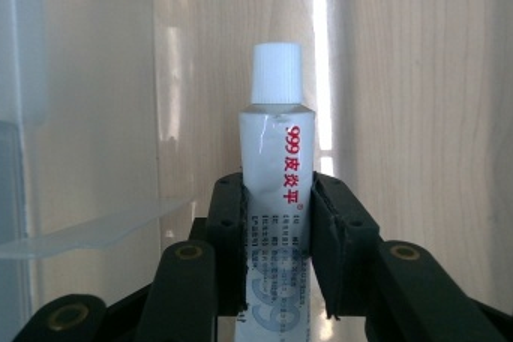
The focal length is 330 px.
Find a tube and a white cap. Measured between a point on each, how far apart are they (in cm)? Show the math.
Tube: pixel (276, 120), depth ~ 8.5 cm
White cap: pixel (276, 89), depth ~ 8.9 cm
Offset across the image ~ 0.9 cm
Depth offset = 8.9 - 8.5 = 0.4 cm
Total distance = sqrt(offset across the image**2 + depth offset**2) = sqrt(0.9**2 + 0.4**2) = 1.0 cm
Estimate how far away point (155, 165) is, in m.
0.157
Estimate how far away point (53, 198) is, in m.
0.159
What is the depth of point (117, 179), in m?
0.158
